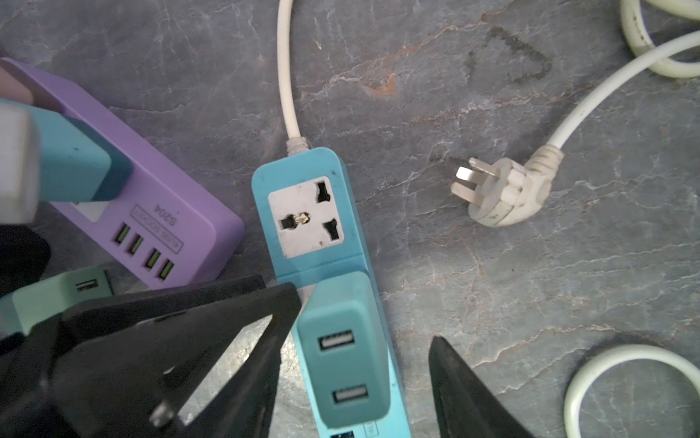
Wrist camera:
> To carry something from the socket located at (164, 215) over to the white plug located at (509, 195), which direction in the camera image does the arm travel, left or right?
Right
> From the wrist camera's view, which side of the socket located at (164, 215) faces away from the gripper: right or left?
Left
